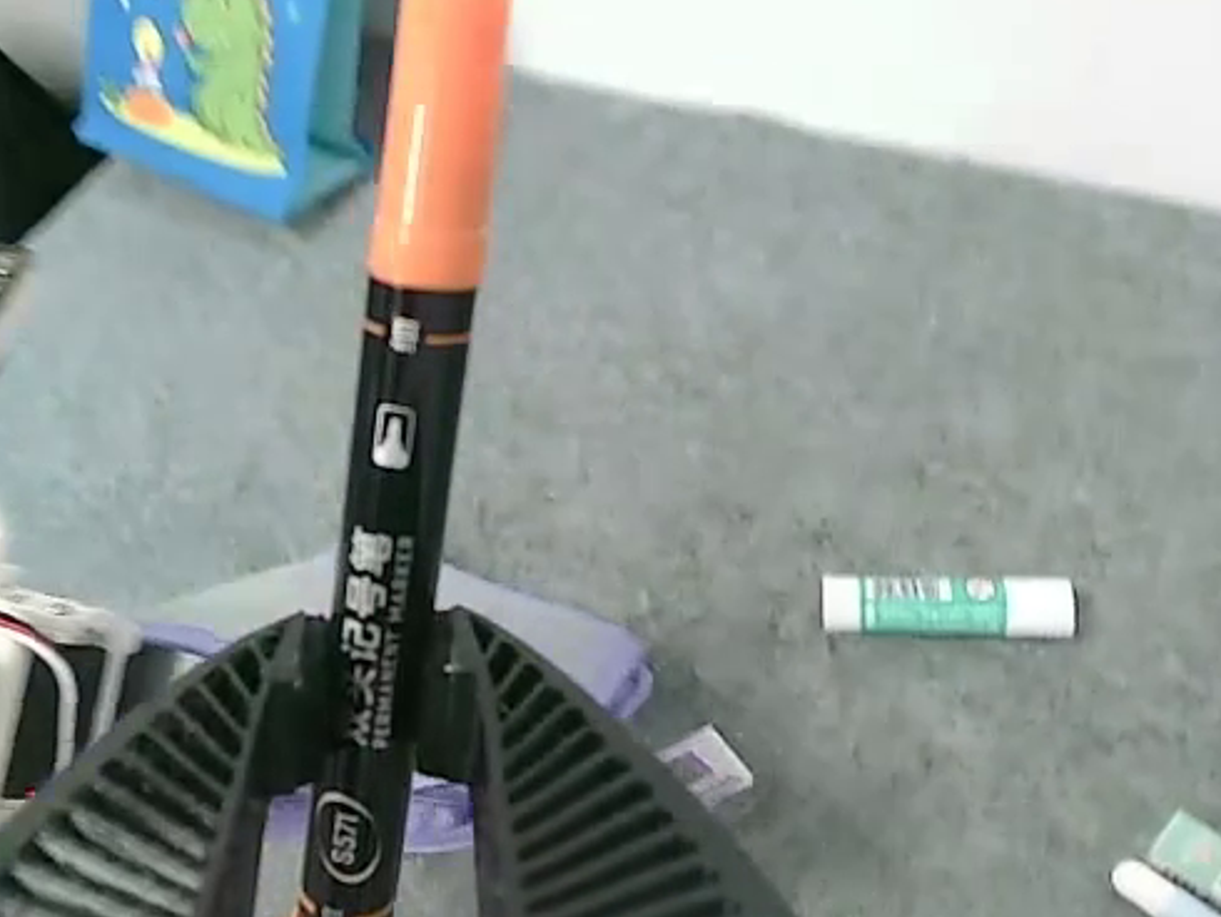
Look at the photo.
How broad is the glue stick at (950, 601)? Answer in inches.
0.9 inches.
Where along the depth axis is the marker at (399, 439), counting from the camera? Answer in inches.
4.9 inches.
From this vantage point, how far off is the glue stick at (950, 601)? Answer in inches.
16.2 inches.
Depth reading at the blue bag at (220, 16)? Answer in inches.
25.6 inches.
